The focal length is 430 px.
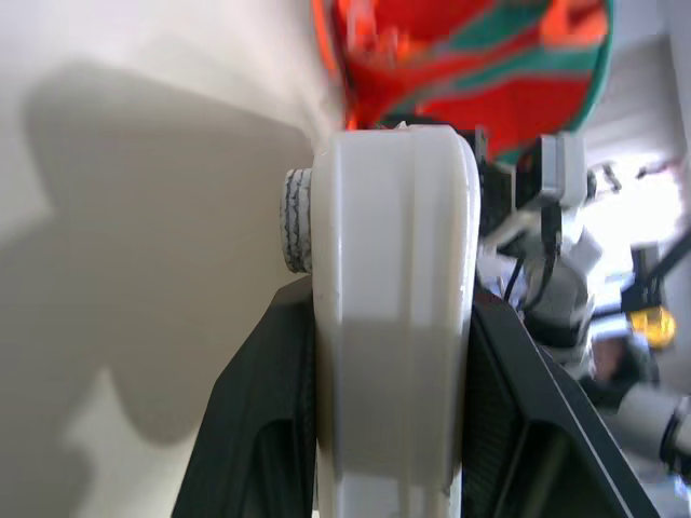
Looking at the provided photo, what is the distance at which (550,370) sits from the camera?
0.06 m

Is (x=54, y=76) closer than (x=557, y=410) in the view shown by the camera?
No

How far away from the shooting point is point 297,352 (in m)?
0.06

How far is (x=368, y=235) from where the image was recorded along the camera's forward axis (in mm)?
66

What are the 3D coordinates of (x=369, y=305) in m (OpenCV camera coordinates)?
(0.004, 0.007, 0.066)

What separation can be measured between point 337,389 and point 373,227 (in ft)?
0.09

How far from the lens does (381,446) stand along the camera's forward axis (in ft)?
0.23

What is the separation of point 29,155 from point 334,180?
63 millimetres

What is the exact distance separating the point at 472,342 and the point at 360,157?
0.03 m

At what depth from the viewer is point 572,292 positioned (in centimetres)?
34.8

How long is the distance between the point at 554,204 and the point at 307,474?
23.5 centimetres

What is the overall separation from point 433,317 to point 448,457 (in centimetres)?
2.3

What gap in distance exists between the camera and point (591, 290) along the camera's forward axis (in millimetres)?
347

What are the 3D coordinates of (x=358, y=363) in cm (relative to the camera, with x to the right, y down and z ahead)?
(0.2, 1.6, 6.8)

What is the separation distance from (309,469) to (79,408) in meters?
0.05

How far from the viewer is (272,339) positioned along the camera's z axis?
0.216ft

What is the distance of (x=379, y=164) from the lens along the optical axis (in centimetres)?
6.6

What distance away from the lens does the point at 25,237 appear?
0.262ft

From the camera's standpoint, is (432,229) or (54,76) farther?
(54,76)

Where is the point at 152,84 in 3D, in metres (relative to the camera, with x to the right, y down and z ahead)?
(-0.054, -0.049, 0.118)
